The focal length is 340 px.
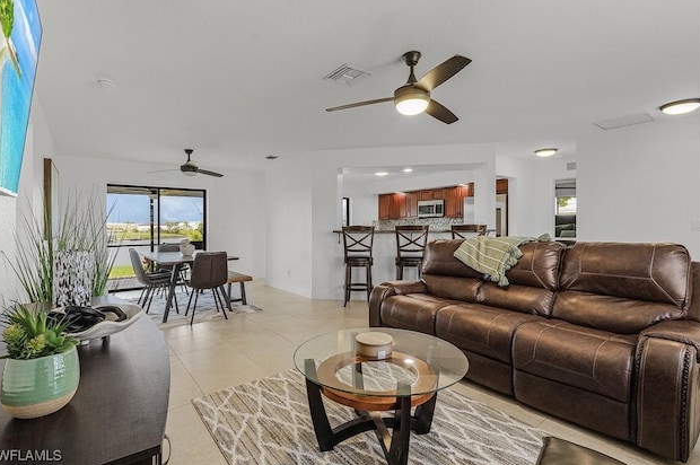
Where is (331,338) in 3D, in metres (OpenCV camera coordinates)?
(-0.13, 0.71, 2.28)

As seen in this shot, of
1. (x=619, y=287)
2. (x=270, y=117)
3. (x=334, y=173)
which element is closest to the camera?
(x=619, y=287)

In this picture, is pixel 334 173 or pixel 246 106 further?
pixel 334 173

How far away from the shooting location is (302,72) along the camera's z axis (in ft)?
8.76

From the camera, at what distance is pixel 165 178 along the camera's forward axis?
670 centimetres

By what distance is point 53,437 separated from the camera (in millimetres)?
781

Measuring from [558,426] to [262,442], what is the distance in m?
1.73

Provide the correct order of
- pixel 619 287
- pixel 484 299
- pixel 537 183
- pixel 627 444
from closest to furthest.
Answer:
pixel 627 444, pixel 619 287, pixel 484 299, pixel 537 183

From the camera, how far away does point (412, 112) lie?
8.33 feet

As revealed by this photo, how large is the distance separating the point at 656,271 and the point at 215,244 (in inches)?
276

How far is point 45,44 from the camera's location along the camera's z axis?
2205 millimetres

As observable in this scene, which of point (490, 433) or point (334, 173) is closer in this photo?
point (490, 433)

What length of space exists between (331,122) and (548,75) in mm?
2222

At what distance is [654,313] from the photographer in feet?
6.96

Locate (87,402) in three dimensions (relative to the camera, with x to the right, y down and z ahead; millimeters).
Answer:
(-722, 466, 928)

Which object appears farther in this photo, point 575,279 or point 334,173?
point 334,173

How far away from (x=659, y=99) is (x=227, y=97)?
423 cm

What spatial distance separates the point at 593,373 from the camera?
6.17 feet

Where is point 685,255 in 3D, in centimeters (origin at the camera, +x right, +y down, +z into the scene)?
(212, 15, 218)

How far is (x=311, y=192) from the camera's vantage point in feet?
18.5

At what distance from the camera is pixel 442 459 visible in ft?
5.75

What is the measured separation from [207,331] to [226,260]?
3.07ft

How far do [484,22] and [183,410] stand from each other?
10.0 ft
